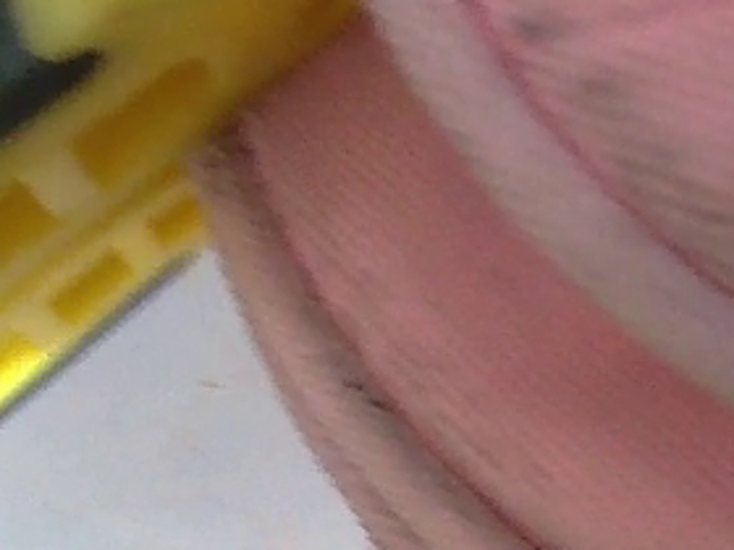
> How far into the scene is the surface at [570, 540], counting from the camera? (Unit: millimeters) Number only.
59
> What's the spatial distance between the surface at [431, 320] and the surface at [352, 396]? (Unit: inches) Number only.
0.3
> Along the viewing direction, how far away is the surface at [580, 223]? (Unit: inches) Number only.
2.2
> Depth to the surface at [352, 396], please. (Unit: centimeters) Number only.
6.5
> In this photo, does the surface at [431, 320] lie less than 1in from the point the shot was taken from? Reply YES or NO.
NO.
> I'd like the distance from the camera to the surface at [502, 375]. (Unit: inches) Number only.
2.4
